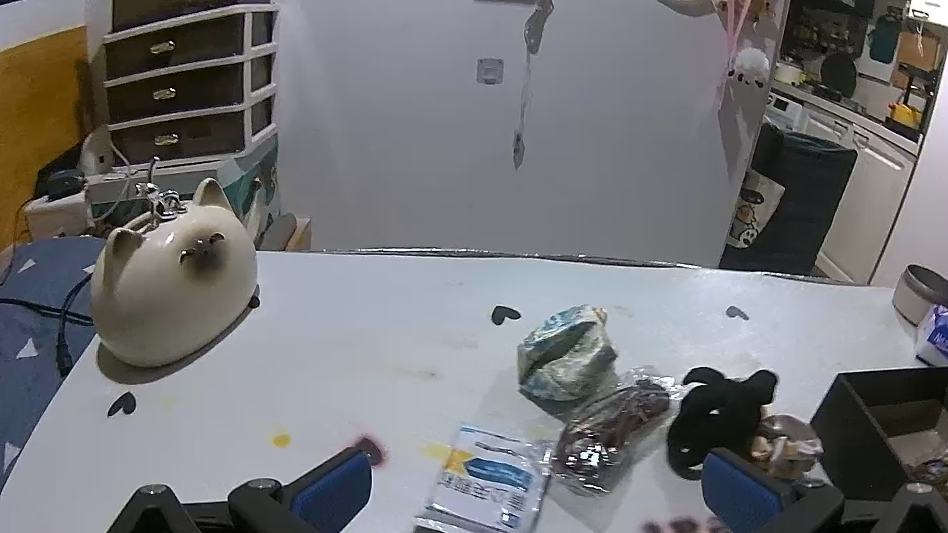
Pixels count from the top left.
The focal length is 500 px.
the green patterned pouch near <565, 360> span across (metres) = 0.074
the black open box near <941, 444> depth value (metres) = 0.383
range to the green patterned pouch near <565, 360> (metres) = 0.373
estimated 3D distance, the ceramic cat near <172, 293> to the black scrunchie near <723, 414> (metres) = 0.434
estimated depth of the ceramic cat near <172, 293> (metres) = 0.324
